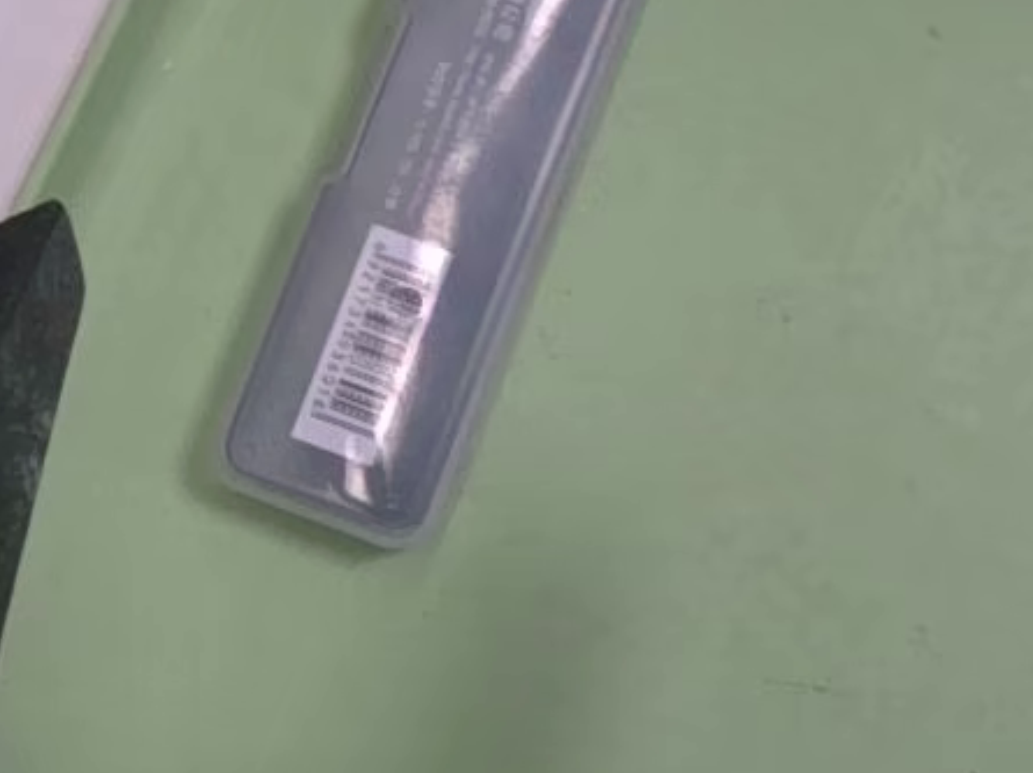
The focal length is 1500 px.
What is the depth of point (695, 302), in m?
0.241
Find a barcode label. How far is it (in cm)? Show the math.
Location: (395, 284)
Edge pixels: (334, 453), (415, 238)
Apparent span = √((415 − 334)² + (453 − 238)²) = 230 px
True span ≈ 3.5 cm
Distance from the camera = focal length × true span ÷ apparent span = 1500 × 3.5 ÷ 230 = 22.8 cm
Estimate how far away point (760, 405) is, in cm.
23.8
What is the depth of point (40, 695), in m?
0.237
